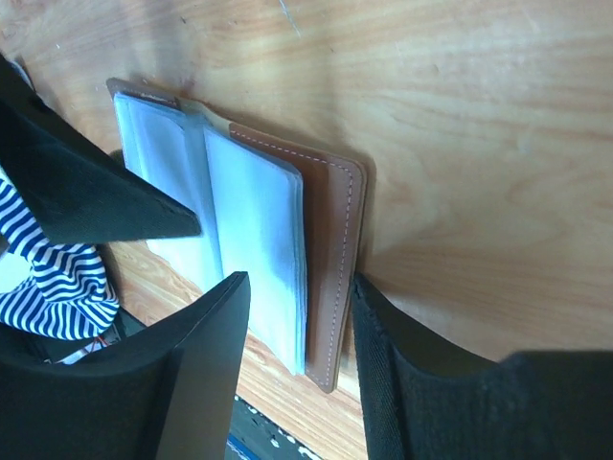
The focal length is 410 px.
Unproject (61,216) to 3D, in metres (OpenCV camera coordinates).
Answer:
(-0.109, -0.006, 0.185)

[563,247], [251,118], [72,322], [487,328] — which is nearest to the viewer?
[563,247]

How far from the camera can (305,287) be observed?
0.160 m

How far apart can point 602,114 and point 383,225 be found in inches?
2.58

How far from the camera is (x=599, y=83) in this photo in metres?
0.078

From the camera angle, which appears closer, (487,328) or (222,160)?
(487,328)

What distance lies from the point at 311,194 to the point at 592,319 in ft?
0.290

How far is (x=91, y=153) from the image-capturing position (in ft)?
0.555

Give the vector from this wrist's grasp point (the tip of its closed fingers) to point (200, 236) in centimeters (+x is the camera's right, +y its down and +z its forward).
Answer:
(-4.7, -1.6, 4.8)

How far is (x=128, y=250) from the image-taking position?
329 mm

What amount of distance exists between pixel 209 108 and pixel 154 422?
135mm

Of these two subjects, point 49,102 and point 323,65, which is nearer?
point 323,65

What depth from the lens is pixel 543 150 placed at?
9.0 cm

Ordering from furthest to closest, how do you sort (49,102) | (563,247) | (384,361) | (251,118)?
(49,102) → (251,118) → (563,247) → (384,361)

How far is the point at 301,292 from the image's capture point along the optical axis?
160 mm

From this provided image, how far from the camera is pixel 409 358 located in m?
0.071

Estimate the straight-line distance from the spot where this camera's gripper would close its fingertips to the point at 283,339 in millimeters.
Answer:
44

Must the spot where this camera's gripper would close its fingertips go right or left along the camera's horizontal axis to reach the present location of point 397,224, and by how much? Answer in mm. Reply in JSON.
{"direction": "right", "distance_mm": 32}

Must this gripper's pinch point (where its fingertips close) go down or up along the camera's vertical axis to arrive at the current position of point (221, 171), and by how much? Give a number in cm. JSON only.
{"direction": "up", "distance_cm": 4.2}

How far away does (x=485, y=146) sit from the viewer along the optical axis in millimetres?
98

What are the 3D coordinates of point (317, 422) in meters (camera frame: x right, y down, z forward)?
(0.006, 0.103, 0.221)

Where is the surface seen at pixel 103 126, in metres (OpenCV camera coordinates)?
(-0.128, -0.066, 0.260)

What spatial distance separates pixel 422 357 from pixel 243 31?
120 mm

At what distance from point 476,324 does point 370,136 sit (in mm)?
64

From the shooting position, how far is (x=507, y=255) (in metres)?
0.106

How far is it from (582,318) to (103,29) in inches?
9.40

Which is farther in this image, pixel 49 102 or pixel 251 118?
pixel 49 102
